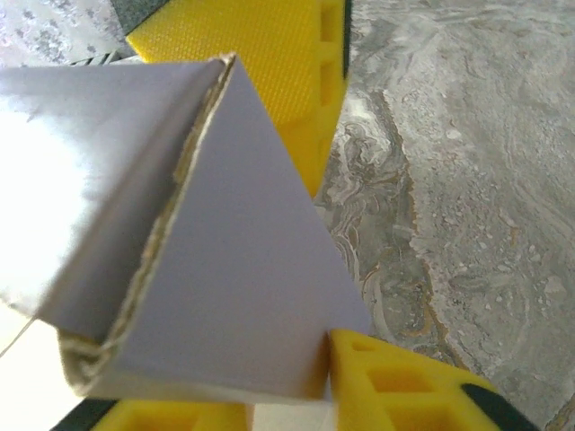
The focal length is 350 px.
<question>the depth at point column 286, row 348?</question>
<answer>about 6.9 cm</answer>
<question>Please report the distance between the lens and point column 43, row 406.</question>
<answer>about 17.8 cm</answer>
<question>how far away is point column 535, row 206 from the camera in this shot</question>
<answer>about 19.5 cm</answer>
